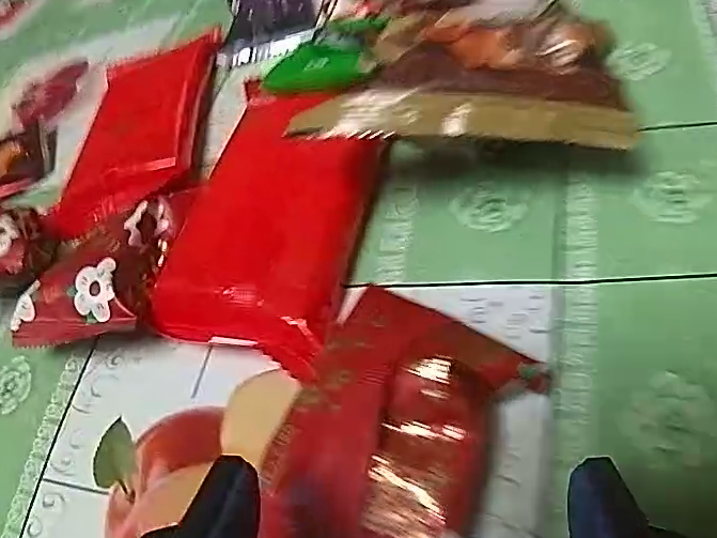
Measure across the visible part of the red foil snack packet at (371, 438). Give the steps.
Physical size ≈ 4.6 cm
Edges: (296, 401), (481, 492)
Size in the image = √((481 - 296)² + (492 - 401)²) = 206 px
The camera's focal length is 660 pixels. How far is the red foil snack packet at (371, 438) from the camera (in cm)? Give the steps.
Depth = focal length · physical size / size in the image = 660 · 4.6 / 206 = 14.7 cm
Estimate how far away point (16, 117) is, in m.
0.32
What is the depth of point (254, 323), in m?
0.17
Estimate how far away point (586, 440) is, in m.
0.14
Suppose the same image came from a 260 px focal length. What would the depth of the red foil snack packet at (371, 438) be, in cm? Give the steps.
Depth = focal length · physical size / size in the image = 260 · 4.6 / 206 = 5.8 cm
